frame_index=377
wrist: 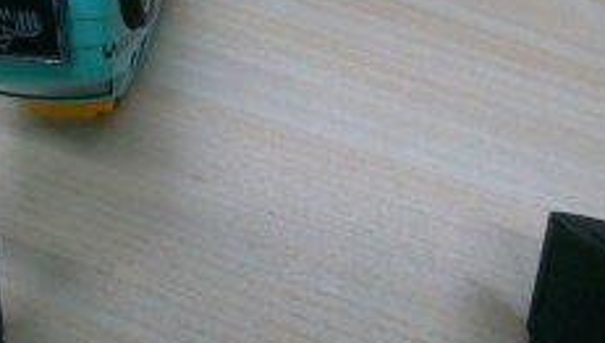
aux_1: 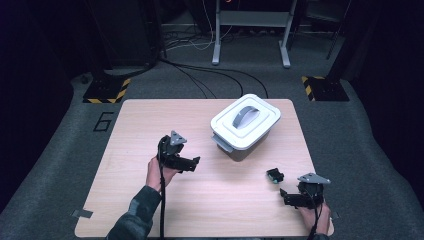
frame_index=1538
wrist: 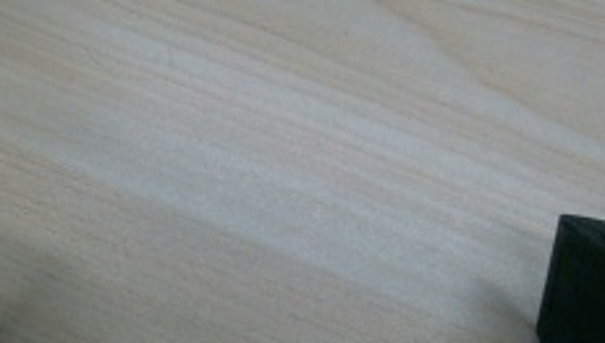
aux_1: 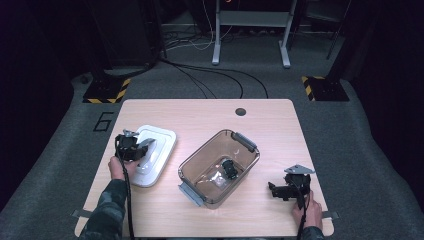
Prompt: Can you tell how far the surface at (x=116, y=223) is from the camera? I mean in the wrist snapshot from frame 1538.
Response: 10cm.

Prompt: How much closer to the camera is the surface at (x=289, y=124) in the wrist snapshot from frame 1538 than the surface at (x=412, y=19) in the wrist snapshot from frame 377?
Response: 2cm.

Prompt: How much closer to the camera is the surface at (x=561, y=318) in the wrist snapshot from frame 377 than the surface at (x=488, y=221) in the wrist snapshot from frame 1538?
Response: 3cm.

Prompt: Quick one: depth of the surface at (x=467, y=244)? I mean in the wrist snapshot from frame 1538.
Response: 11cm.

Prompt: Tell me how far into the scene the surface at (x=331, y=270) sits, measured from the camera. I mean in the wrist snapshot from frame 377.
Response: 10cm.

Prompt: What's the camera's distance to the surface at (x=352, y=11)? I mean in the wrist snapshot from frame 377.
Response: 14cm.

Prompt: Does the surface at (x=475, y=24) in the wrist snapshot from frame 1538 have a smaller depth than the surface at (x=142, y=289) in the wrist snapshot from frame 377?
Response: No.

